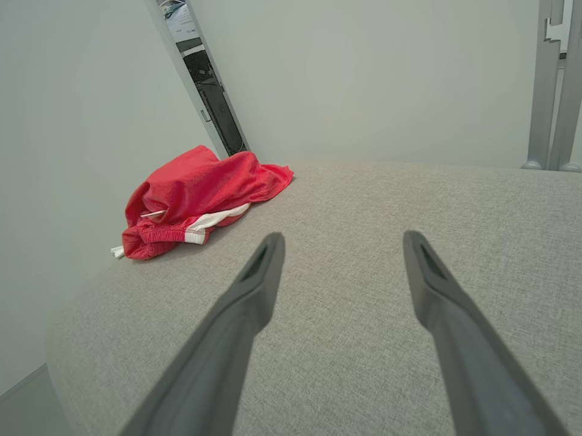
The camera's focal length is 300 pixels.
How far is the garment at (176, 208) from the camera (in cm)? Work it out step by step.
Physical size: about 22.6 cm
Edges: (122, 245), (255, 156)
Apparent size = sqrt((255 - 122)^2 + (245 - 156)^2) = 160 px
Depth = focal length * physical size / apparent size = 300 * 22.6 / 160 = 42.4 cm
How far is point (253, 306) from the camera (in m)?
0.080
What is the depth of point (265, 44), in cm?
86.1
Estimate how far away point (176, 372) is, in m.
0.058
